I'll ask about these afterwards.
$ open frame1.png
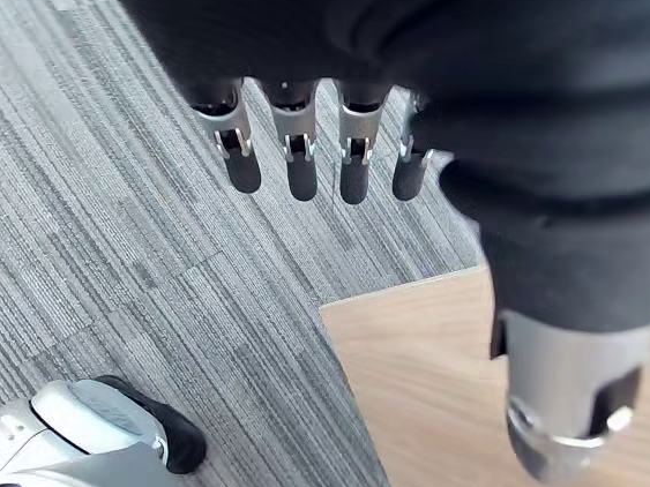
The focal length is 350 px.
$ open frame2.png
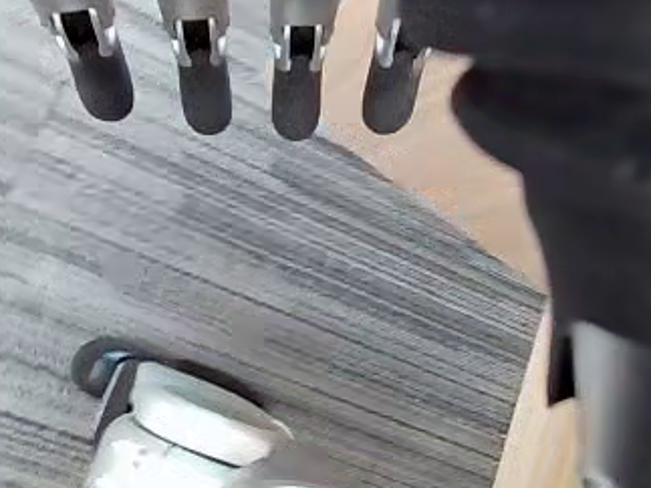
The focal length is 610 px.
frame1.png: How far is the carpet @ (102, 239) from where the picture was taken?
541 millimeters

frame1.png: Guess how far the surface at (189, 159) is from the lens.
621 millimeters

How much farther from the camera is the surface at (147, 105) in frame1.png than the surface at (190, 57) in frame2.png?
457 millimeters

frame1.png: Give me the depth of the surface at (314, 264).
658 millimeters

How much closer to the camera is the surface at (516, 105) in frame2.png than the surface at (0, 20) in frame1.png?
514 millimeters

